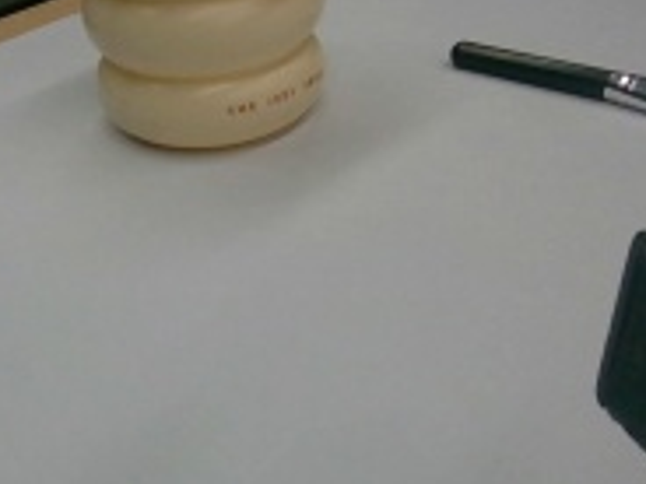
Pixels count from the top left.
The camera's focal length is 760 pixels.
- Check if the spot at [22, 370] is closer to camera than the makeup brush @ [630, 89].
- yes
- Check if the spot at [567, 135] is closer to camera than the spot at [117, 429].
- no
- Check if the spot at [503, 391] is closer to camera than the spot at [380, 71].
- yes
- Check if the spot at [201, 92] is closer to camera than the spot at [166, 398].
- no
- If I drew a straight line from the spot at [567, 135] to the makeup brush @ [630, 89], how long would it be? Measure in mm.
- 38 millimeters
